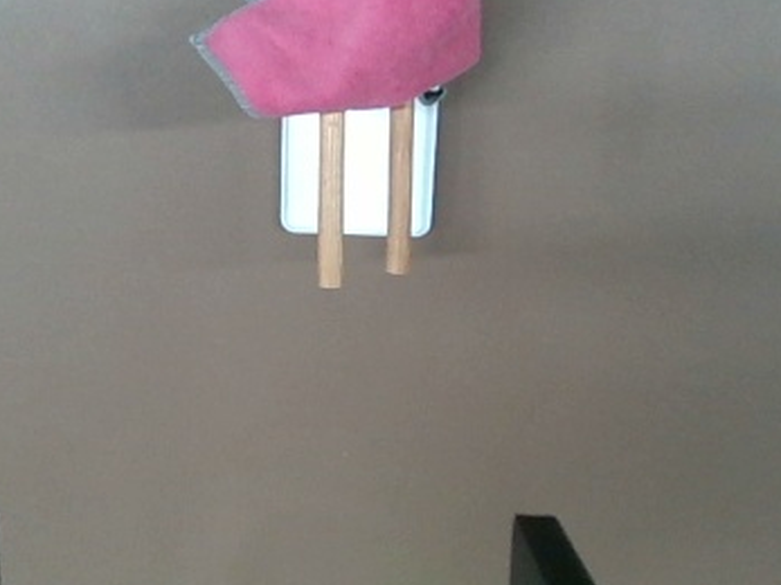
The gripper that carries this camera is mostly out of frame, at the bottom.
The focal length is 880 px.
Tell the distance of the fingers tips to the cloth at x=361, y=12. ~32.2cm
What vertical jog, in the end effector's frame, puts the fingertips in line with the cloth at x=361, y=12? up: 14.9cm
